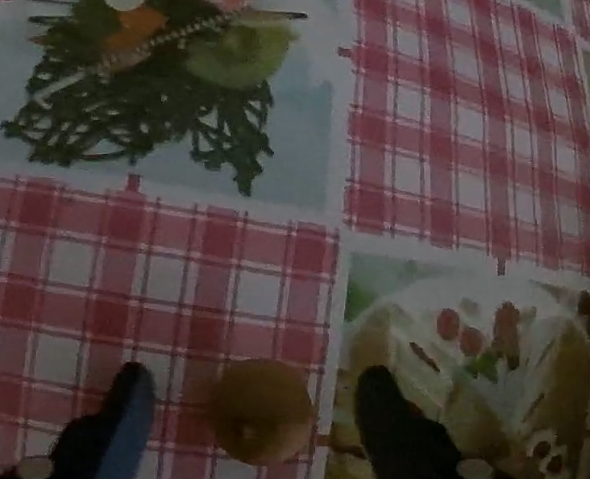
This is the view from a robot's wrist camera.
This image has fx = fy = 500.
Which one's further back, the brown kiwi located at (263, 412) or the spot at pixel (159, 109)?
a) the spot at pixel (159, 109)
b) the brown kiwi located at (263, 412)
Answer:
a
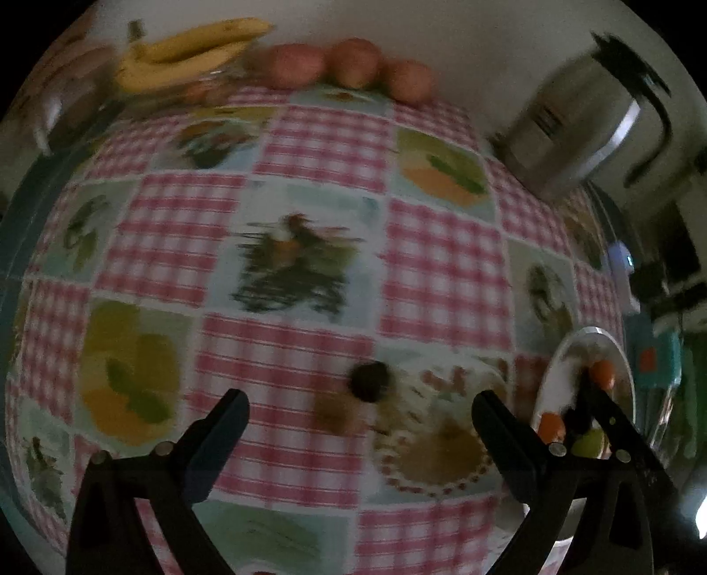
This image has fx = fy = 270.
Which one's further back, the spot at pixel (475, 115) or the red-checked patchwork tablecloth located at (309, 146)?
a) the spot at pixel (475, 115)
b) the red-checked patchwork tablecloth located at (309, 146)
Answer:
a
